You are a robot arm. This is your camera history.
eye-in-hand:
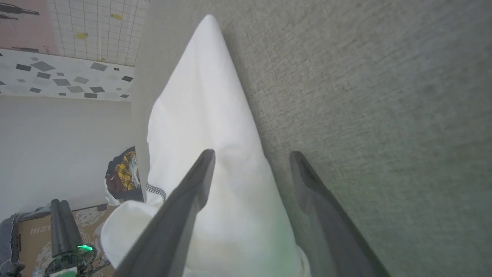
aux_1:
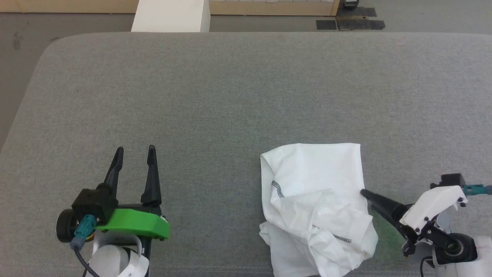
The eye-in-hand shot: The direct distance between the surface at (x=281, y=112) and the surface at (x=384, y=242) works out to eight centimetres.
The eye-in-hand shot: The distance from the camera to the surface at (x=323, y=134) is nine centimetres.
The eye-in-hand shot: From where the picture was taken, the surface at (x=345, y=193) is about nine centimetres away.
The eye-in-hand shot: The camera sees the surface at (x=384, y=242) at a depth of eight centimetres.
